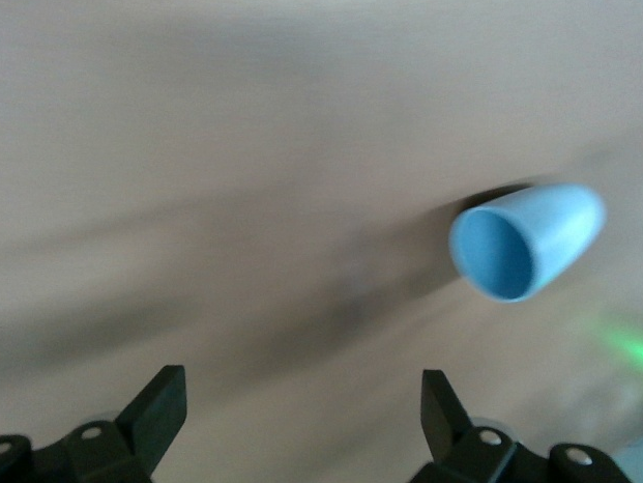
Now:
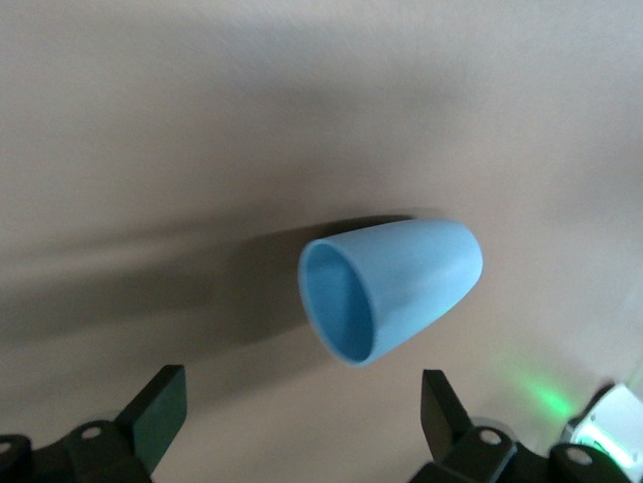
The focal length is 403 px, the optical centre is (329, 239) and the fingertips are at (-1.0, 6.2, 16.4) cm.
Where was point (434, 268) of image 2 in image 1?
[574, 219]
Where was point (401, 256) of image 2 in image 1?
[551, 212]
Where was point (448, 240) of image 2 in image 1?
[579, 198]
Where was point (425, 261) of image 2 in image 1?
[567, 215]
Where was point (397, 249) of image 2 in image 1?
[546, 207]
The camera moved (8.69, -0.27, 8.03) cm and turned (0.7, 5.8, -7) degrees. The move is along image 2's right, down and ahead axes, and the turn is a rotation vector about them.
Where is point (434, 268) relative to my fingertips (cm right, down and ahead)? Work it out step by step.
In image 1: (574, 219)
Lens distortion: small
Without the rotation = (574, 219) rotated by (-0.7, -5.8, 7) degrees = (522, 251)
Shift in x = 522 - 434 = 88 px
Pixels from centre = 522 - 329 = 193 px
Depth = (focal length × move right - pixels from centre × move ahead) / shift = (403 × 8.69 - 193 × 8.03) / 88 = (3502.07 - 1549.79) / 88 = 1952.28 / 88 = 22.2 cm
Right of the camera = (x - centre x) × depth / focal length = (434 - 329) × 22.2 / 403 = 5.8 cm
Down from the camera = (y - centre y) × depth / focal length = (268 - 239) × 22.2 / 403 = 1.6 cm
From the fingertips = (right, down, depth) - fingertips = (5.8, 1.6, 22.2) - (-1.0, 6.2, 16.4) = (6.8, -4.6, 5.8) cm
If I closed now, would that point be between the fingertips? no
